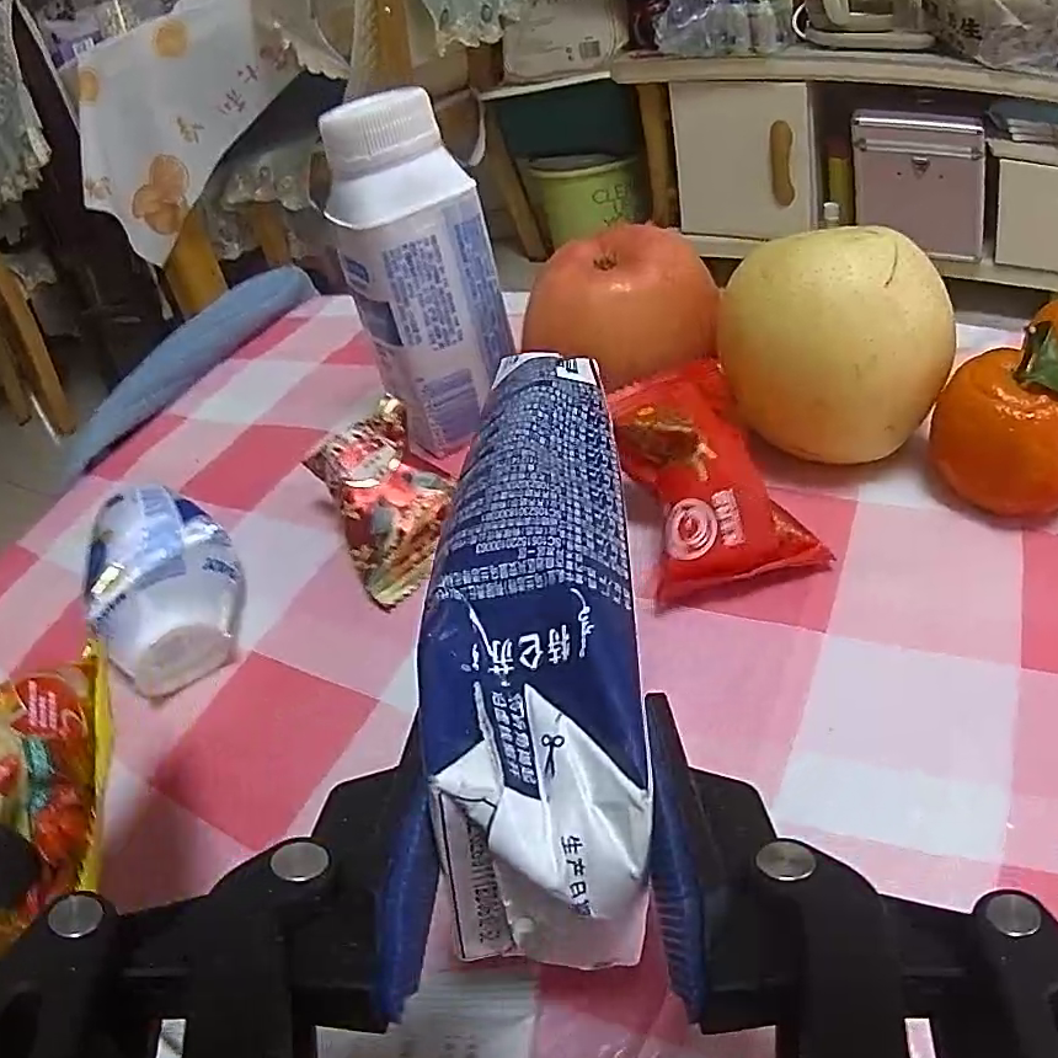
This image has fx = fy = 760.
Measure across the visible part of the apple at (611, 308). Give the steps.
Physical span ≈ 7.1 cm
Endpoints: (521, 341), (709, 273)
Span in pixels = √((709 − 521)² + (341 − 273)²) = 200 px
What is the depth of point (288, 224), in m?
1.41
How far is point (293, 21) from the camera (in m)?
0.96
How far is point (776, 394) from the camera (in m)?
0.23
